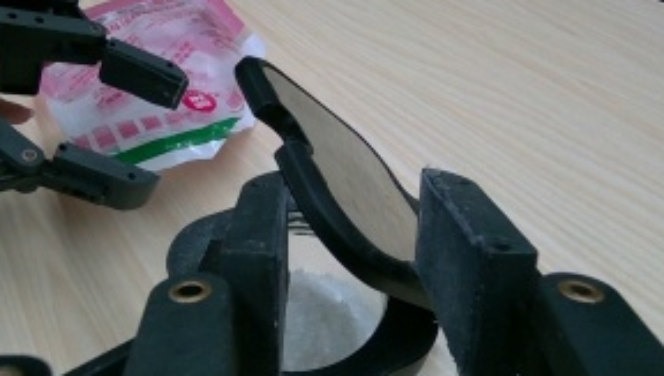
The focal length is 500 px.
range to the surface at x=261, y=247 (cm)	7.4
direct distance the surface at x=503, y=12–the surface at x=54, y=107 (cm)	36.3
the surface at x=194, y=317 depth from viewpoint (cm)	6.4
